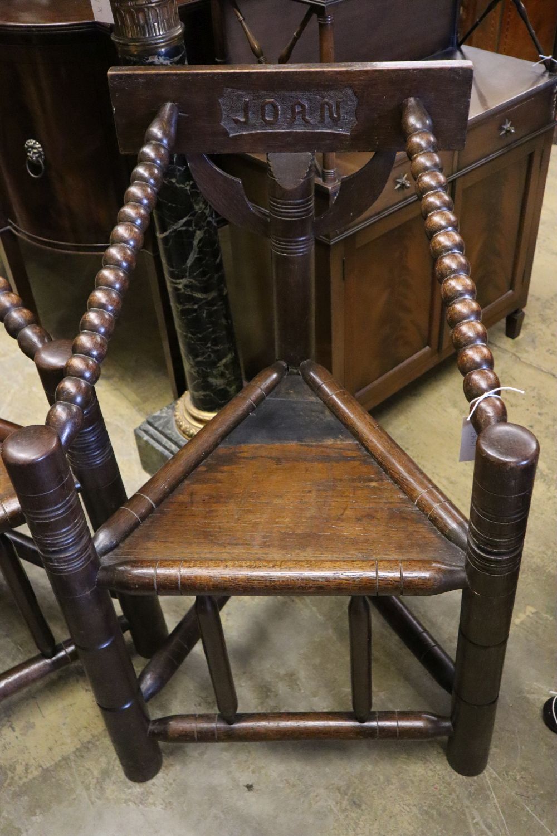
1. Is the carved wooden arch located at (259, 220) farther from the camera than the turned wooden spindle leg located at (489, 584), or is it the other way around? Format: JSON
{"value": "carved wooden arch"}
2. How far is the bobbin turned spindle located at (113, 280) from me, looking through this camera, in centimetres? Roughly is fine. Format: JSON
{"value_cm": 172}
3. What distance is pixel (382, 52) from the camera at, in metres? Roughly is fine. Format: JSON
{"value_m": 2.47}
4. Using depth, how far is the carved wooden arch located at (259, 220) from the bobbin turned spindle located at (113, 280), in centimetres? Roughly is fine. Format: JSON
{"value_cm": 38}
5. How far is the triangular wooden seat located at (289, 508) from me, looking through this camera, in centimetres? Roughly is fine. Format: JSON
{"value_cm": 186}
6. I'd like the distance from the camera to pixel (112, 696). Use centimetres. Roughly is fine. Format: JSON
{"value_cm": 186}
